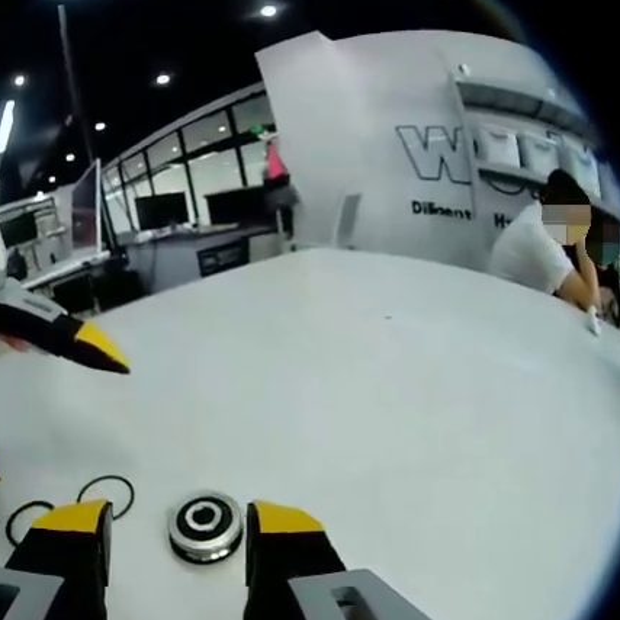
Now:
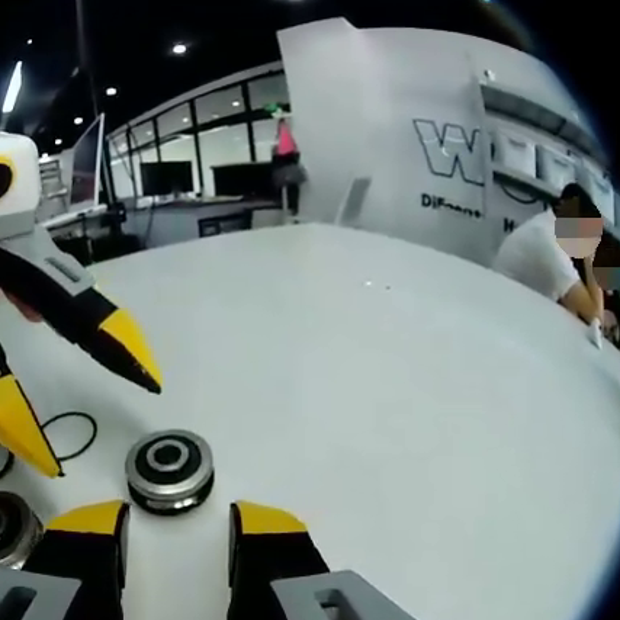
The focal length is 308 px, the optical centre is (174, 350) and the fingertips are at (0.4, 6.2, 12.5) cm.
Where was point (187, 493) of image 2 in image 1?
[222, 546]
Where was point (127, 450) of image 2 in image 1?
[164, 508]
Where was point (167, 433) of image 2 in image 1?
[201, 494]
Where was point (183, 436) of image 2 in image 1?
[214, 497]
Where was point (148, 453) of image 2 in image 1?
[187, 515]
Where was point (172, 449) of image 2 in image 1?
[207, 511]
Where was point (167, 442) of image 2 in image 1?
[202, 504]
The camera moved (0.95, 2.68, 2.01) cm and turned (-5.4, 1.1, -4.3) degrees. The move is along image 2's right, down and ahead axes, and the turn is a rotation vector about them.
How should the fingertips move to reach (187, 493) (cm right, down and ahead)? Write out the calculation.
Match in image 1: (222, 546)
Lens distortion: too large to triangulate
Estimated depth ≈ 12.6 cm
Right of the camera ≈ 0.6 cm
Down from the camera ≈ 6.3 cm
From the fingertips = (right, down, depth) - fingertips = (0.6, 6.3, 12.6) - (0.4, 6.2, 12.5) = (0.2, 0.1, 0.1) cm
Is that point where the fingertips would close? yes
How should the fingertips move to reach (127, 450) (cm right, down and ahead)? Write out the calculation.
Match in image 1: (164, 508)
Lens distortion: too large to triangulate
Estimated depth ≈ 17.1 cm
Right of the camera ≈ -2.8 cm
Down from the camera ≈ 5.8 cm
From the fingertips = (right, down, depth) - fingertips = (-2.8, 5.8, 17.1) - (0.4, 6.2, 12.5) = (-3.2, -0.4, 4.6) cm
Is that point where the fingertips would close? no
